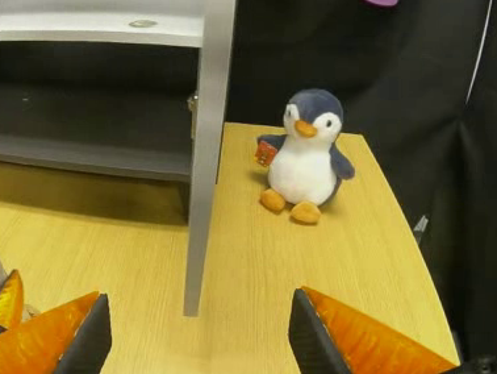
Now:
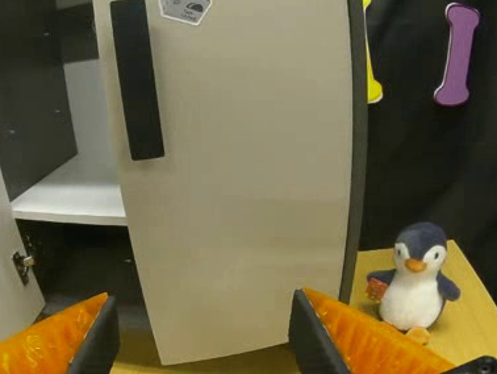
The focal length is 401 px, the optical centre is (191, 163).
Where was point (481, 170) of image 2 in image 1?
[403, 75]
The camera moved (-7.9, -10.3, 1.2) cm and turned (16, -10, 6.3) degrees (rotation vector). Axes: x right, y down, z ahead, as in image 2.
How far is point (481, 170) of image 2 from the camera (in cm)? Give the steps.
Same point in image 1: (403, 75)
Lens distortion: too large to triangulate
Estimated depth ≈ 82.6 cm
